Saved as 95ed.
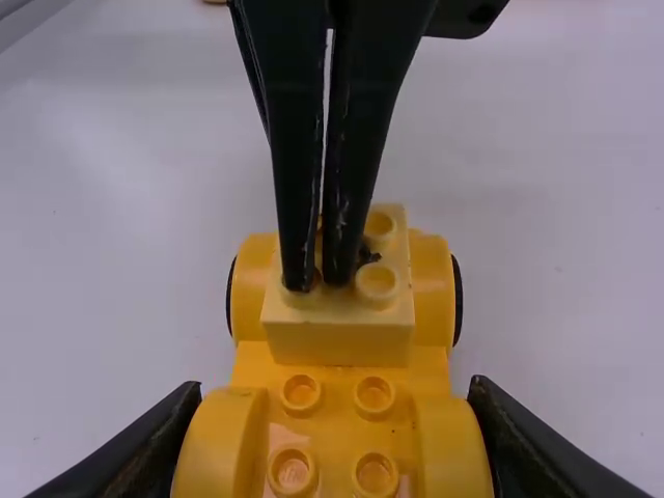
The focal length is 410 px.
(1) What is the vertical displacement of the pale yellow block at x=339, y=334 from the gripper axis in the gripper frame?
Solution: Up by 0.020 meters
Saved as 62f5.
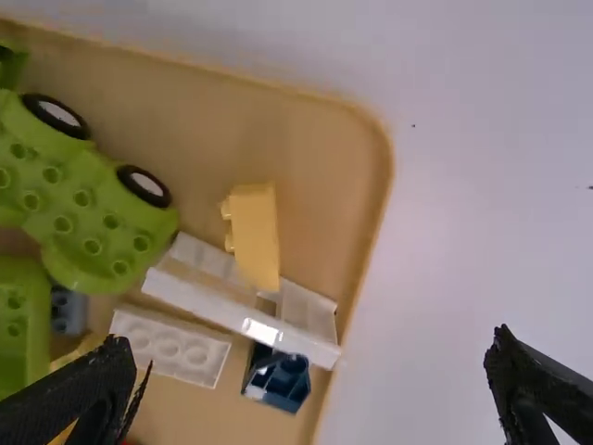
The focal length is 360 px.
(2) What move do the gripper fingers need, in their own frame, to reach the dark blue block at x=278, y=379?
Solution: Left by 0.014 meters / down by 0.082 meters / forward by 0.064 meters
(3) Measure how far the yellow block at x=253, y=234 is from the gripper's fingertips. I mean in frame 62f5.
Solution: 0.087 meters
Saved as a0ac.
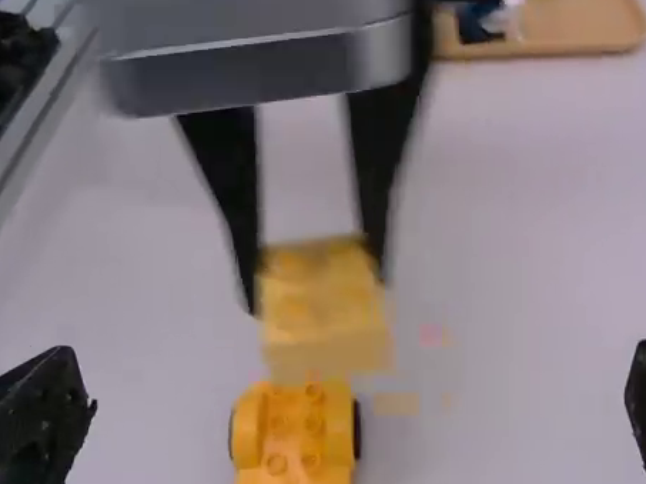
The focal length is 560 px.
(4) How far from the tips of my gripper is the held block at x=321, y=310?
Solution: 0.059 meters
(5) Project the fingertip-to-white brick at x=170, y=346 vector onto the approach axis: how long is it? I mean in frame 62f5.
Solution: 0.084 meters
